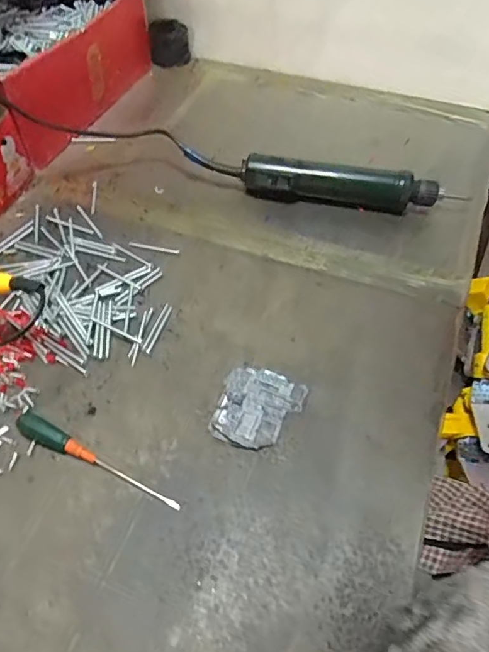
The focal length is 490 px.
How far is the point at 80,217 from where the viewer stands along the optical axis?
0.542 meters

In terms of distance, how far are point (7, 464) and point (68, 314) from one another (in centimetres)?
15.0

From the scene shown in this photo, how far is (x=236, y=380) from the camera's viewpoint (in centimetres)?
42.4

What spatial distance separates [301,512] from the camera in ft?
1.180

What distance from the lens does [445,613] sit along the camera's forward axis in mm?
284

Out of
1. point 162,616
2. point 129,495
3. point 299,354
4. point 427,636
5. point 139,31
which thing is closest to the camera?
point 427,636

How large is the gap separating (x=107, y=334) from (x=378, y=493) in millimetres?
269

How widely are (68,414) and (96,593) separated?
14.3cm

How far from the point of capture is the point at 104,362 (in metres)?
0.433

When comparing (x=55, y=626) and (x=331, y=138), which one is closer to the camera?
(x=55, y=626)

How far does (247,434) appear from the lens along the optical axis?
39.3 centimetres

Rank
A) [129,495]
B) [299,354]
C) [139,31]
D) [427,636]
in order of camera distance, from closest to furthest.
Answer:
[427,636]
[129,495]
[299,354]
[139,31]

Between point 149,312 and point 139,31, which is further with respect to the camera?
point 139,31

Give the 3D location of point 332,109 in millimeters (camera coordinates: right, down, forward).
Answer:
(121, -301, 695)

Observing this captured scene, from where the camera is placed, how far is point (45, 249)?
519 millimetres

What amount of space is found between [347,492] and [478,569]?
0.314 feet

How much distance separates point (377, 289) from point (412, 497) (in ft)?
0.669

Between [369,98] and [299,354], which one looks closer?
[299,354]

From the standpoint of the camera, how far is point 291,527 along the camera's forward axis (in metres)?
0.353

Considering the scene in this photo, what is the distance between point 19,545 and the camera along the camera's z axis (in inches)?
13.30

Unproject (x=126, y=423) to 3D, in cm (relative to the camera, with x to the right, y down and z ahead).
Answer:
(-9.9, 8.2, 40.0)

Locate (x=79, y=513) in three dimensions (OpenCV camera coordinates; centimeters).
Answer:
(-12.3, 14.1, 35.3)

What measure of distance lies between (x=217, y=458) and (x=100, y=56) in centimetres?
53.5
